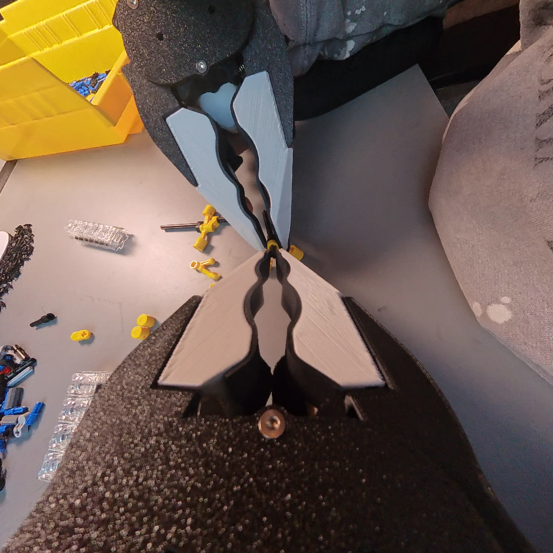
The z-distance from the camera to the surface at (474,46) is 25.8 centimeters.
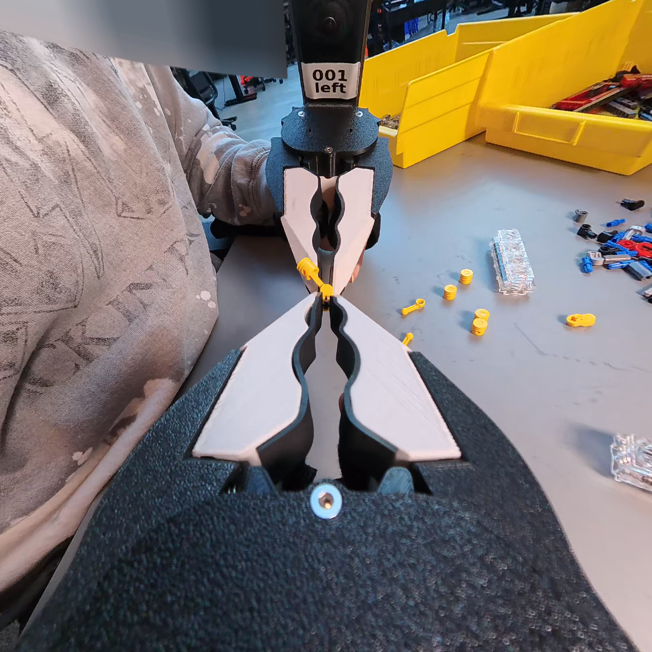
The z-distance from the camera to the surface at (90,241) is 19.2 centimeters.
